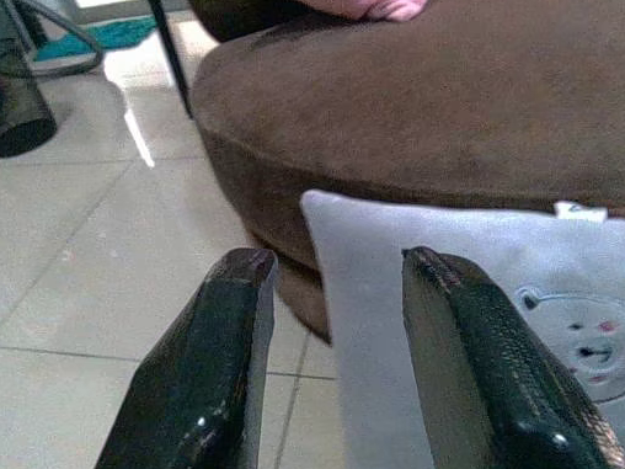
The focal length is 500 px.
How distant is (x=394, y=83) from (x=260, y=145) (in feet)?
0.44

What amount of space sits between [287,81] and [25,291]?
2.361 feet

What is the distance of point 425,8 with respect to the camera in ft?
1.62

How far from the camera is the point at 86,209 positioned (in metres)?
1.09

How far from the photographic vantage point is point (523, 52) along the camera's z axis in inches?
16.12

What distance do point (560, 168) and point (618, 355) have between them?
0.13m

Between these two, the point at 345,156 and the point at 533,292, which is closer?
the point at 533,292

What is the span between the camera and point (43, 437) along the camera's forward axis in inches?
27.02

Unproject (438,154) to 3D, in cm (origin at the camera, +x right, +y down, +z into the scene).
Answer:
(9.7, -6.2, 38.7)

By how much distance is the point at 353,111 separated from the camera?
422mm

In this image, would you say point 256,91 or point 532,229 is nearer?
point 532,229

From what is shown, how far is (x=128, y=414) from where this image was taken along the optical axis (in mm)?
61

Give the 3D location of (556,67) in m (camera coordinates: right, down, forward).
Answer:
(0.191, -0.131, 0.391)

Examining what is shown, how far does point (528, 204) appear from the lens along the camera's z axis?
14.80 inches

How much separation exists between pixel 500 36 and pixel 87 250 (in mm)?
840

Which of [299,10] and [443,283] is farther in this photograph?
[299,10]

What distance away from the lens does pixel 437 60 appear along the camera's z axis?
425mm

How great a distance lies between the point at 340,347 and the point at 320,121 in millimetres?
191

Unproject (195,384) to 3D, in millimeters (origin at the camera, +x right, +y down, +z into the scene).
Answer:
(-14, 18, 60)

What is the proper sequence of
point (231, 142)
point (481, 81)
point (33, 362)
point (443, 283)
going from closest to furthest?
1. point (443, 283)
2. point (481, 81)
3. point (231, 142)
4. point (33, 362)

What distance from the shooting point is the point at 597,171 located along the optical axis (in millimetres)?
356

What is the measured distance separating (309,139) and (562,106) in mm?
198

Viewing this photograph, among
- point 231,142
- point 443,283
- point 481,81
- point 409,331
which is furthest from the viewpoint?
point 231,142
